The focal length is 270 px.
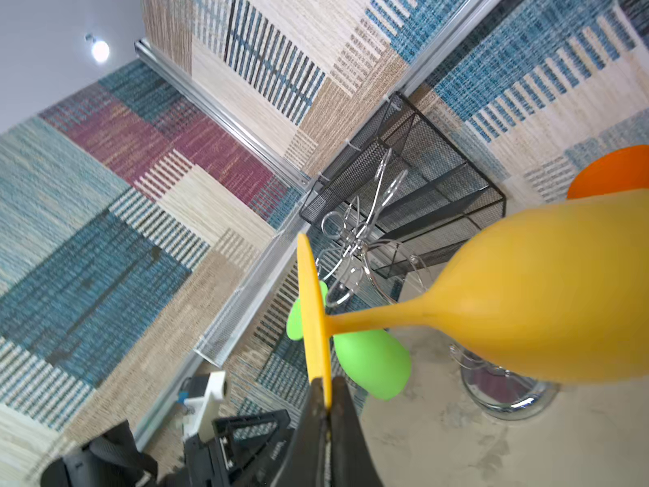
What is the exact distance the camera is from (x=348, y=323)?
0.383ft

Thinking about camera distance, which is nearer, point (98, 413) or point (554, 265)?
point (554, 265)

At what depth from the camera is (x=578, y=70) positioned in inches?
15.30

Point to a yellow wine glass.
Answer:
[574, 286]

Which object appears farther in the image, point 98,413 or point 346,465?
point 98,413

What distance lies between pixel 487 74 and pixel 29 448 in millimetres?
937

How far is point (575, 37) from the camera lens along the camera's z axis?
1.201ft

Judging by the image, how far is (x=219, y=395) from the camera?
0.347m

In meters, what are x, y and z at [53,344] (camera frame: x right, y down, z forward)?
(-0.485, 0.169, 0.495)

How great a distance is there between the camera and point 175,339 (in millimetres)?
586

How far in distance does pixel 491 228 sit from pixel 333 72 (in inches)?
20.16

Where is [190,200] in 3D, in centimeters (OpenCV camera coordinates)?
(-32.8, -9.9, 67.3)

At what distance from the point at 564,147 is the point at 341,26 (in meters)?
0.429

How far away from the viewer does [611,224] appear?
110mm

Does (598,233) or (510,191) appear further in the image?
(510,191)

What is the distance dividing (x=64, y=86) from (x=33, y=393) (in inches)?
22.27

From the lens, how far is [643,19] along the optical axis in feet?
1.083

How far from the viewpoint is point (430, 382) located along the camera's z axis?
21.41 inches
